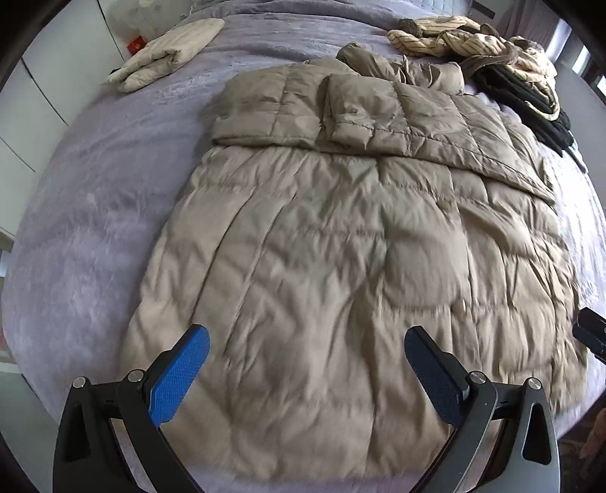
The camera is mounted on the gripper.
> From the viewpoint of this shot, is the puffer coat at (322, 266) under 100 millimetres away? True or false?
False
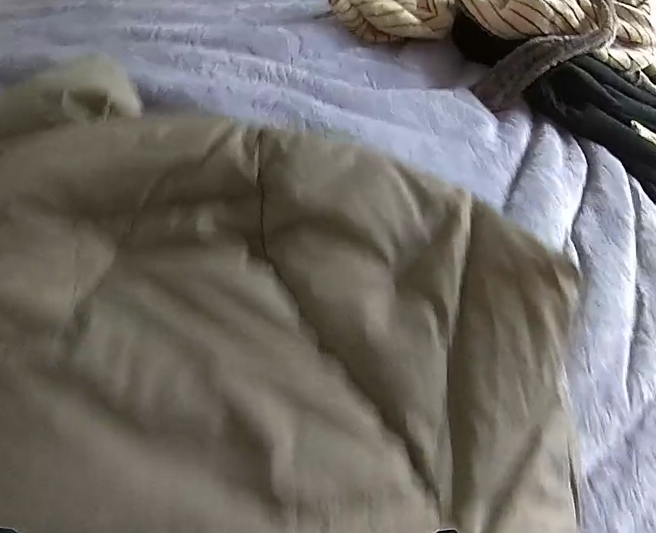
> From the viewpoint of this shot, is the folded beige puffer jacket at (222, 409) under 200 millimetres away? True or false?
True
